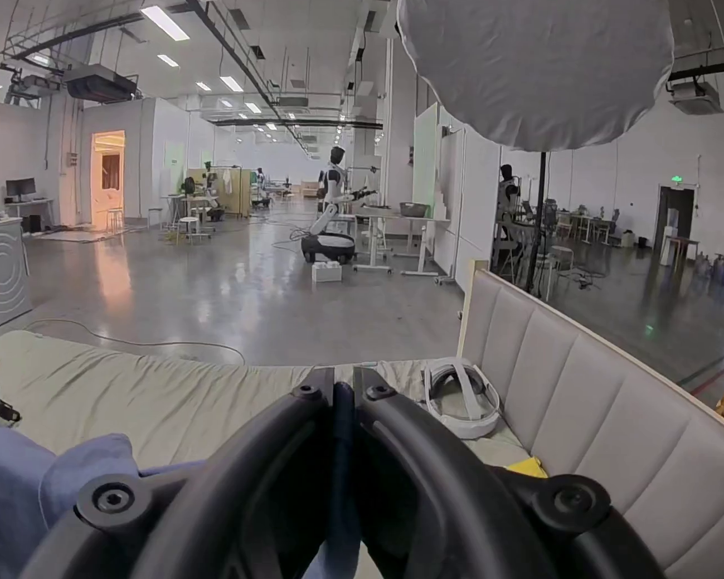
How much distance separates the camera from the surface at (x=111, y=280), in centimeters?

297.4 centimeters

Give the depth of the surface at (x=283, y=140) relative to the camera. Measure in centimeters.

668.2 centimeters

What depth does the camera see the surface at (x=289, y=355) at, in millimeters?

2062 millimeters

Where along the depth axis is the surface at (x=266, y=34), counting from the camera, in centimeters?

567.7 centimeters

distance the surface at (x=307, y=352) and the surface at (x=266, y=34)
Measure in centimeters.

763.4 centimeters

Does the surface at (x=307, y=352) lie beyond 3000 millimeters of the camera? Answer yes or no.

No

